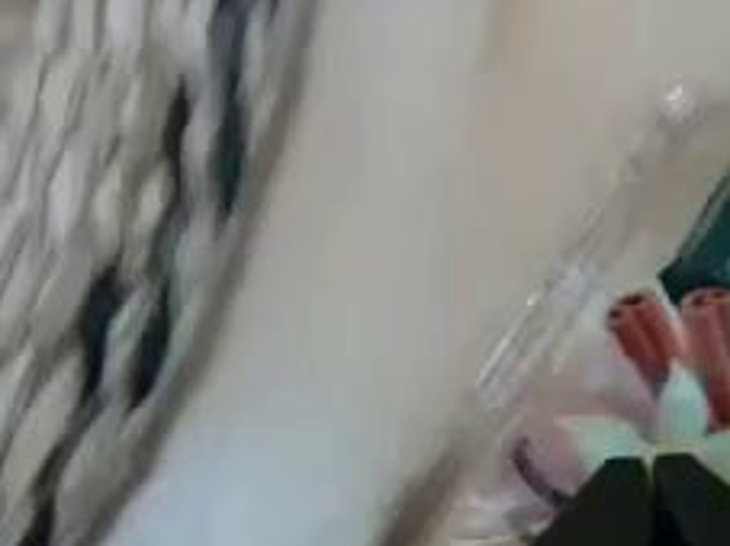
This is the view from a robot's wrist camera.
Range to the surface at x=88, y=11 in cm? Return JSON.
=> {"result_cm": 13.6}
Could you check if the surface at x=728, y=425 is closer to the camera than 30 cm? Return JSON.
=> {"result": true}
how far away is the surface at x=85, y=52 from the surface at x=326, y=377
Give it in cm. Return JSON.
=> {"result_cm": 4.9}
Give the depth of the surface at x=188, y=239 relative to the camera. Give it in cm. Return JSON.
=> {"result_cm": 12.7}
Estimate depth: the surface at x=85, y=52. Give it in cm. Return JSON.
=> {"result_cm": 13.4}
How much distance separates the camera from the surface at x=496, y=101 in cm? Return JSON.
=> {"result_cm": 12.8}
